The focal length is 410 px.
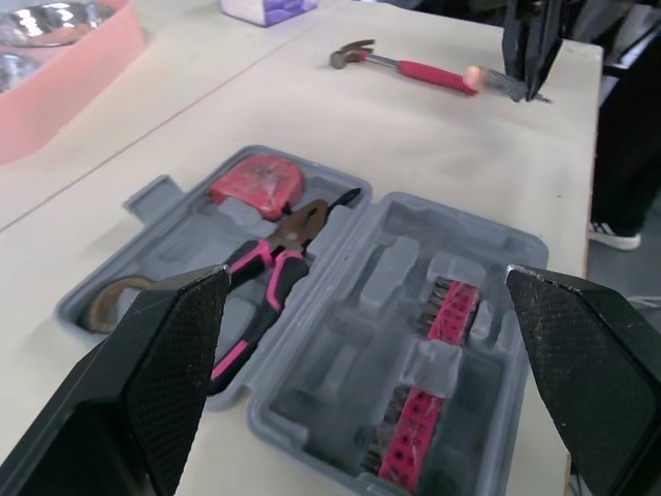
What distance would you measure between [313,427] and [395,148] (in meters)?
0.26

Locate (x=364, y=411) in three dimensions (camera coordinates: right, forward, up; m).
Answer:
(0.017, 0.207, -0.086)

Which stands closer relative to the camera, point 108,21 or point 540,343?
point 540,343

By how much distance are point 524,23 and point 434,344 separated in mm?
241

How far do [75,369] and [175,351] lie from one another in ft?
0.05

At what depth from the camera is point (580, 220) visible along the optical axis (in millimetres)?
328

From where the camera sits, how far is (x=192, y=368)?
7.7 cm

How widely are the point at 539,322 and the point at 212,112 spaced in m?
0.40

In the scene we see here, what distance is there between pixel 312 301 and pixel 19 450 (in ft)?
0.62

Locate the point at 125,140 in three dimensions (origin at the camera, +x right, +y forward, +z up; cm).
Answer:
(-18.9, 37.6, 9.6)

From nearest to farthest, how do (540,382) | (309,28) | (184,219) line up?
(540,382) → (184,219) → (309,28)

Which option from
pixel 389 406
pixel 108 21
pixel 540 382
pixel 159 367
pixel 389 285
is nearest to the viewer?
pixel 159 367

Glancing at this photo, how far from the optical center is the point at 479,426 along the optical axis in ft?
0.67

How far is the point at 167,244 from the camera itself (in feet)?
0.91

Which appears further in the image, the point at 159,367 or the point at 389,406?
the point at 389,406

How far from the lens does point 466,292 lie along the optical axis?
247mm

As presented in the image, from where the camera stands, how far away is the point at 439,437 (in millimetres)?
199

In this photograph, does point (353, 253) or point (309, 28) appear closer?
point (353, 253)

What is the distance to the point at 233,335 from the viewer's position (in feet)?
0.75

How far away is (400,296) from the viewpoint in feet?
0.83

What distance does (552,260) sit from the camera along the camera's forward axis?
294 millimetres

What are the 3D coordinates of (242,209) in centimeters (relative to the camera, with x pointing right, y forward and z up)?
(-6.3, 29.4, 2.5)

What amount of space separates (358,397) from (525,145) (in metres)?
0.31
